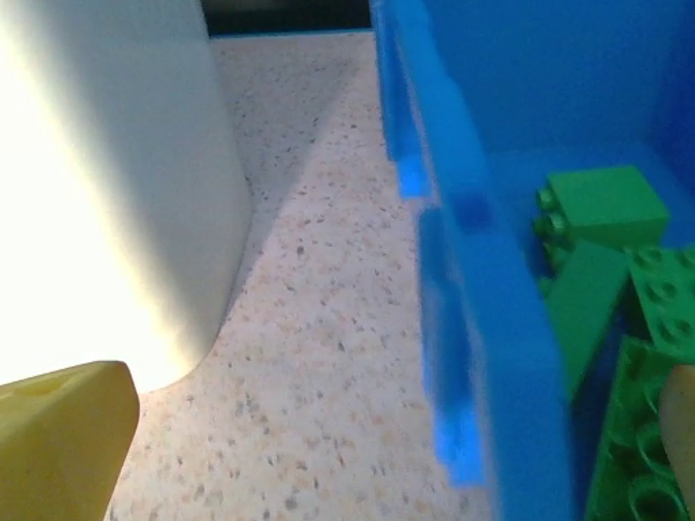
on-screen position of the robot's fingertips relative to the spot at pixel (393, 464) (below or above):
Above.
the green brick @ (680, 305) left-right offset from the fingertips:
Right by 4 inches.
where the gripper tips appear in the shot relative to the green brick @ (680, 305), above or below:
Below.
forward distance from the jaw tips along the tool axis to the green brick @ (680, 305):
3 inches.
